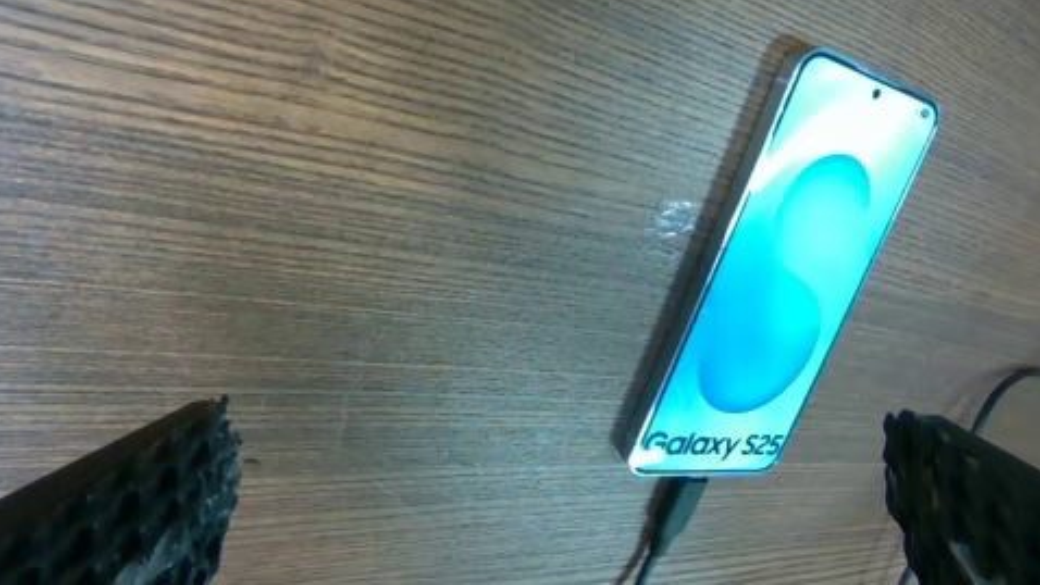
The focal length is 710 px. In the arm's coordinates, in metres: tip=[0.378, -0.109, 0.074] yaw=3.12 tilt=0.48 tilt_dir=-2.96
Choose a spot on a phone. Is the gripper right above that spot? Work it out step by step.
Phone: pixel (847, 127)
Going straight down, the gripper lands at: (402, 217)
Gap right in the picture ~ 0.135 m
Gap up in the picture ~ 0.010 m
Picture right, in the arm's axes = (cos(yaw), sin(yaw)) = (cos(3.12), sin(3.12)) = (-1.000, 0.022)
Picture up, in the arm's axes = (-sin(yaw), cos(yaw)) = (-0.022, -1.000)
Move = gap right * picture right + gap up * picture up = 0.135 * (-1.000, 0.022) + 0.010 * (-0.022, -1.000) = (-0.135, -0.007) m
Target = tip + move = (0.378, -0.109) + (-0.135, -0.007) = (0.243, -0.116) m
Length of the move = sqrt((-0.135)**2 + (-0.007)**2) = 0.135 m
Lined up (within 0.02 m)? 0.135 >= 0.02, so no
